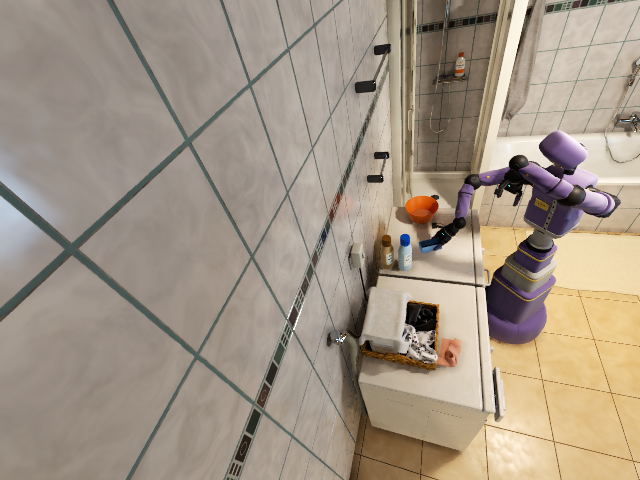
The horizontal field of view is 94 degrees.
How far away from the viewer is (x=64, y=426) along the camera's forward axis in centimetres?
29.4

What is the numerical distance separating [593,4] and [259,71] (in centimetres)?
286.8

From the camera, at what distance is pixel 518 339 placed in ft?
6.483

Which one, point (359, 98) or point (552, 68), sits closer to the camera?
point (359, 98)

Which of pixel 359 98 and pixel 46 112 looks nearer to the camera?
pixel 46 112

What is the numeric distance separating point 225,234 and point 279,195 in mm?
208

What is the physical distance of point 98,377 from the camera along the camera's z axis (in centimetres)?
32.2

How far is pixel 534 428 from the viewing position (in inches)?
67.57

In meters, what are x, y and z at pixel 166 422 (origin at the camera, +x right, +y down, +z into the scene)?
(-0.214, 0.255, 0.415)

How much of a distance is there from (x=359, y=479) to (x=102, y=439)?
1.867 m

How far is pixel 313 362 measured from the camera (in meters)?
0.985

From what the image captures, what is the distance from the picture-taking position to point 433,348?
133.1 cm

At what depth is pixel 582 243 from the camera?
8.129ft

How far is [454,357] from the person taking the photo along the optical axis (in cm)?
125.5

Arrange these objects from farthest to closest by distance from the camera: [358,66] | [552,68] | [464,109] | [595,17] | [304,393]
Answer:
[464,109]
[552,68]
[595,17]
[358,66]
[304,393]

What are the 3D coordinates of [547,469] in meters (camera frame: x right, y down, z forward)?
(1.216, 1.226, 1.588)

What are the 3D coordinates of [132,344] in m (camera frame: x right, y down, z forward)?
(-0.225, 0.126, 0.357)

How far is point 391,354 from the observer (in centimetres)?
126.3

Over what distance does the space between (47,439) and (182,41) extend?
47.3cm

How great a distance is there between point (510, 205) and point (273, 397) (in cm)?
266.2

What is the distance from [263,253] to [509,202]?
8.661ft

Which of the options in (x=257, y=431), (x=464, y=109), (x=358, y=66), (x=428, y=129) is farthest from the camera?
(x=428, y=129)

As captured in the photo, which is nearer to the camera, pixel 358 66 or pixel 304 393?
pixel 304 393
